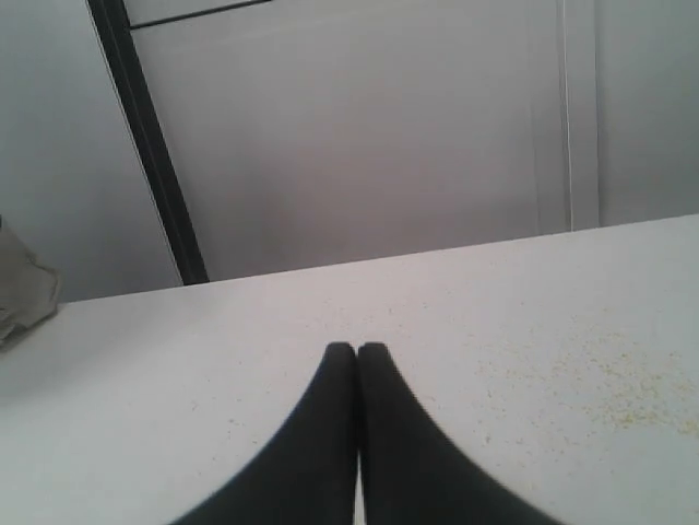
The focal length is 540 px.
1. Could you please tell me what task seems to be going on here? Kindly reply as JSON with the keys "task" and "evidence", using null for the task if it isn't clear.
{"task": null, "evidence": "The dark gripper fingers are over a mostly bare white surface and hold no visible object, so no particular task is clear."}
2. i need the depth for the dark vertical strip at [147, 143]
about 1028 millimetres
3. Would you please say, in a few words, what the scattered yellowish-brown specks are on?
The white tabletop-like surface
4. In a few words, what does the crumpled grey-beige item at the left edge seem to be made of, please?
Fabric, by the look of it
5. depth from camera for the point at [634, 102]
about 1041 millimetres
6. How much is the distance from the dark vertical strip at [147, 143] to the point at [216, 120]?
about 139 millimetres
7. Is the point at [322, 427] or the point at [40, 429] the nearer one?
the point at [322, 427]
